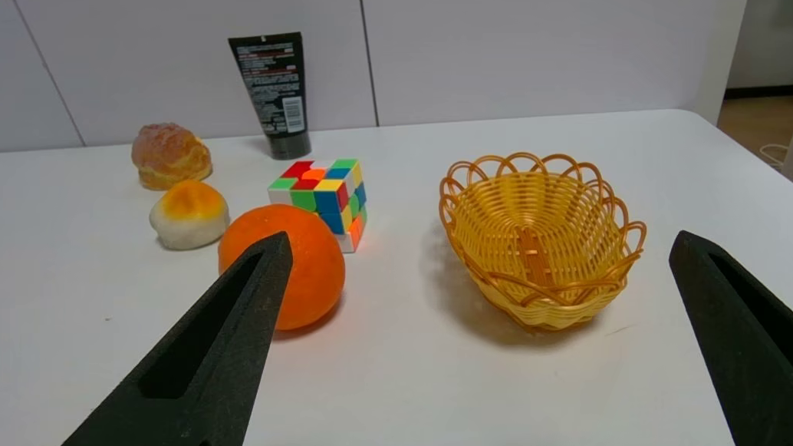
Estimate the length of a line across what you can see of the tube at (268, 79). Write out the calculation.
True size ≈ 13.2 cm
Opposite edges: (264, 36), (276, 158)
Size in the image = sqrt((276 - 264)^2 + (158 - 36)^2) = 123 px
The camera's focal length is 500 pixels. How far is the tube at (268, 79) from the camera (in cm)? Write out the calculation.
Depth = focal length * true size / size in the image = 500 * 13.2 / 123 = 53.7 cm
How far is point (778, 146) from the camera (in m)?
2.303
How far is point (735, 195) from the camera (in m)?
0.439
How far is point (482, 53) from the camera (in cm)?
59.7
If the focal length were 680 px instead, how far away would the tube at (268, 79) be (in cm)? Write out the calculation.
Depth = focal length * true size / size in the image = 680 * 13.2 / 123 = 73.0 cm
